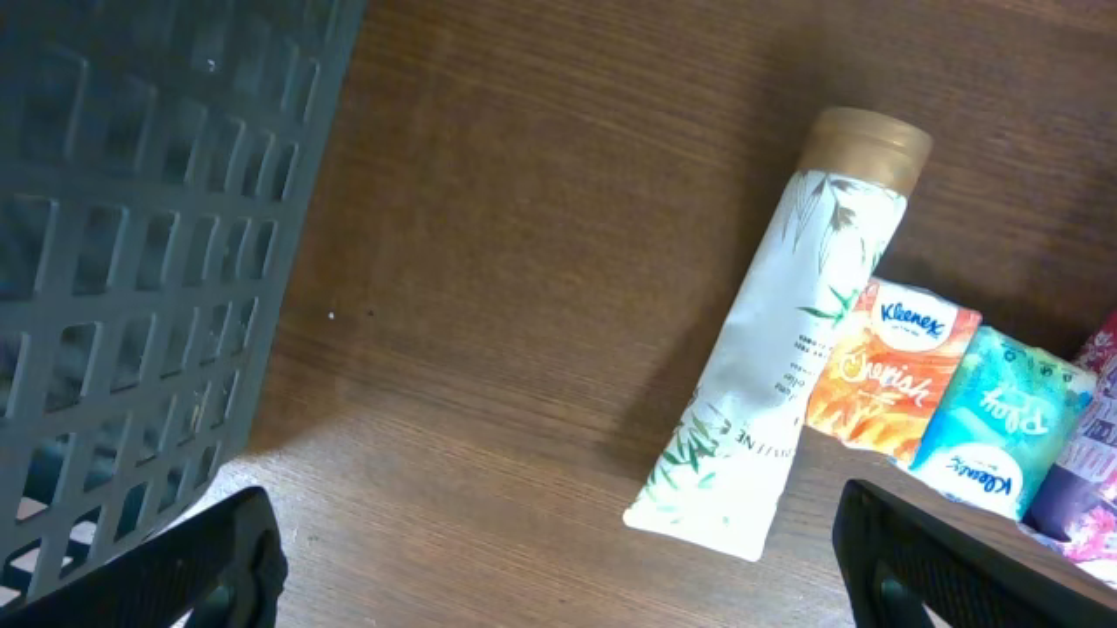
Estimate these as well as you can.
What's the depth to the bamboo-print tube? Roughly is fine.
25 centimetres
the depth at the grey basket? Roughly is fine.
19 centimetres
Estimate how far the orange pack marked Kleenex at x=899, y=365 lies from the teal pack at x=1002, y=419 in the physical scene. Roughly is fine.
5 centimetres
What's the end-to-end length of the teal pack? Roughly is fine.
7 centimetres
